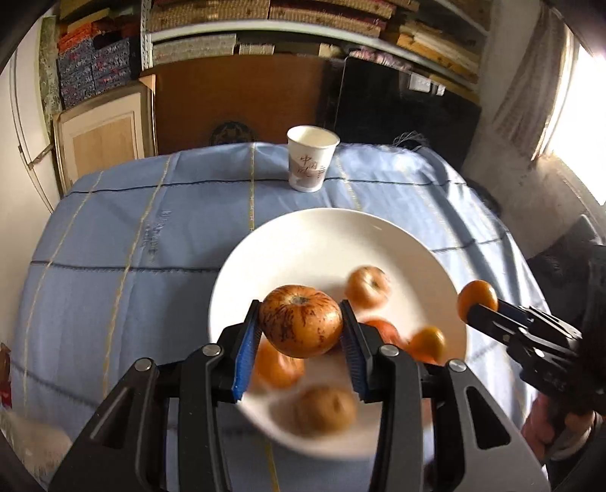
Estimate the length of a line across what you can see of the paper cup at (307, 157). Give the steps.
Physical size ≈ 5.9 cm
Edges: (288, 150), (328, 166)
Size in pixels = √((328 - 288)² + (166 - 150)²) = 43 px
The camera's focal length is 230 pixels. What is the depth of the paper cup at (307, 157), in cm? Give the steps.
Distance from the camera = focal length × physical size / size in pixels = 230 × 5.9 / 43 = 31.6 cm
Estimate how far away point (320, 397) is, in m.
0.14
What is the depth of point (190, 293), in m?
0.22
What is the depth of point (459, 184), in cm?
42.8
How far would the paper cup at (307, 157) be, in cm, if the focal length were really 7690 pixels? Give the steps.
Distance from the camera = focal length × physical size / size in pixels = 7690 × 5.9 / 43 = 1055.1 cm
